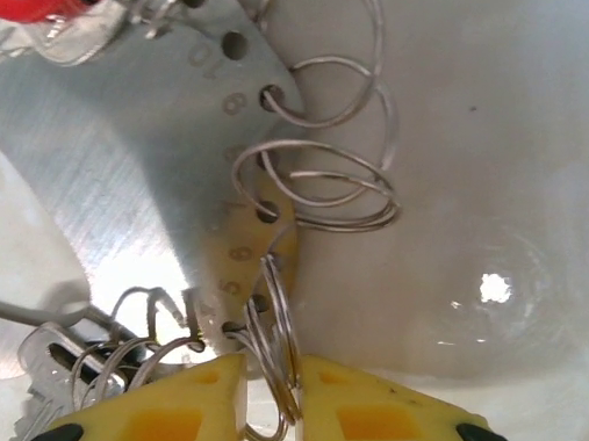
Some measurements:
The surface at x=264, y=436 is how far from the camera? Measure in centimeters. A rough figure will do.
10
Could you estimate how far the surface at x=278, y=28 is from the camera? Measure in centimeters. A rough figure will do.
7
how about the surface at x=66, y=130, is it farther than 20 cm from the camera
no
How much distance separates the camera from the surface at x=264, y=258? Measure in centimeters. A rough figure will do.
8
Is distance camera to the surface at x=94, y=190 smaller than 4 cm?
no
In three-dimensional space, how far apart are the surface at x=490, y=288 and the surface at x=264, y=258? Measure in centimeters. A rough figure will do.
4
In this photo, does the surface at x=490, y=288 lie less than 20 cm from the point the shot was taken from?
yes
